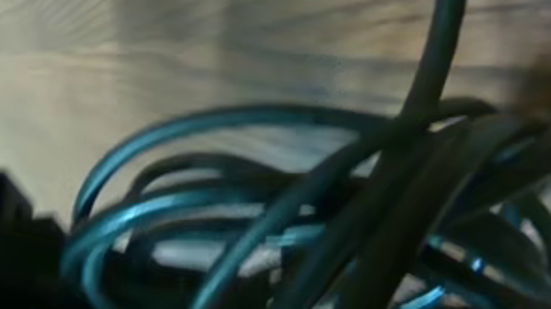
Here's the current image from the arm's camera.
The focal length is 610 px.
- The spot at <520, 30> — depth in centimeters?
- 11.8 centimeters
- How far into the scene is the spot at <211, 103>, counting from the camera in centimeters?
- 23.6 centimeters
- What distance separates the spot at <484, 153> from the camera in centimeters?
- 8.5 centimeters
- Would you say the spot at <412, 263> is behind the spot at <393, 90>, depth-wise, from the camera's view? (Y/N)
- N
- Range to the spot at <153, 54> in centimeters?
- 26.3 centimeters
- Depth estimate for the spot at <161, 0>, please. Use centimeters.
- 23.1 centimeters
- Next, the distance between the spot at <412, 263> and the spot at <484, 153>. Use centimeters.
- 1.9 centimeters
